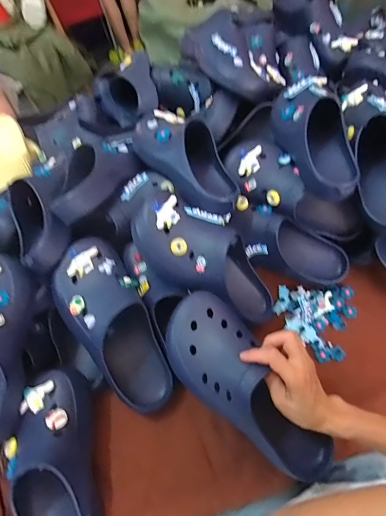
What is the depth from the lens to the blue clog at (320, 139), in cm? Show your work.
Edge pixels: (301, 79), (335, 202)
Physical span across the line of sight ≈ 21.4 cm
Apparent span = √((335 - 301)² + (202 - 79)²) = 128 px
Focal length ≈ 330 px
Distance = focal length · physical span / apparent span = 330 · 21.4 / 128 = 55.2 cm
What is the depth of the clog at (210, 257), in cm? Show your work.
Edge pixels: (133, 217), (273, 301)
Physical span across the line of sight ≈ 27.1 cm
Apparent span = √((273 - 133)² + (301 - 217)²) = 163 px
Distance = focal length · physical span / apparent span = 330 · 27.1 / 163 = 54.9 cm
